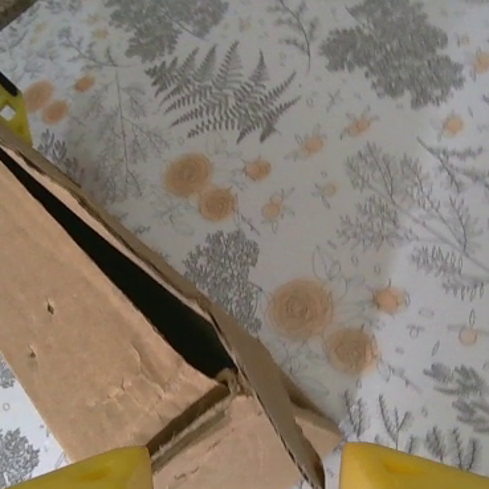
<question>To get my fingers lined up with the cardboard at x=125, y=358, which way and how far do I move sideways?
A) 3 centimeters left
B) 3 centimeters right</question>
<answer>A</answer>
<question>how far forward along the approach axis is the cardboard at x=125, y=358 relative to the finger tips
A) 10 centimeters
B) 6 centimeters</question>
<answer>B</answer>
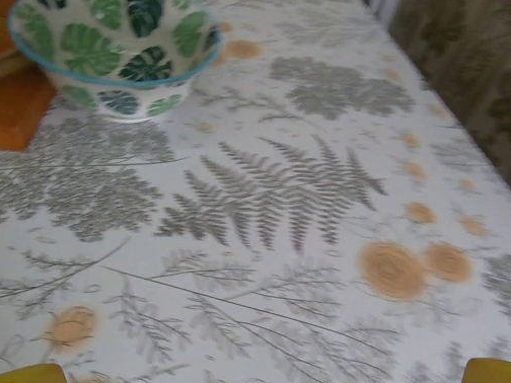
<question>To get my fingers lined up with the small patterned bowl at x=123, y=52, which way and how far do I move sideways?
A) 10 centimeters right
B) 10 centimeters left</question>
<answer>B</answer>
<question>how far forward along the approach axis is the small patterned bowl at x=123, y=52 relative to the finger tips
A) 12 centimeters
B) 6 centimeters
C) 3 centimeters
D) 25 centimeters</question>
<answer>D</answer>
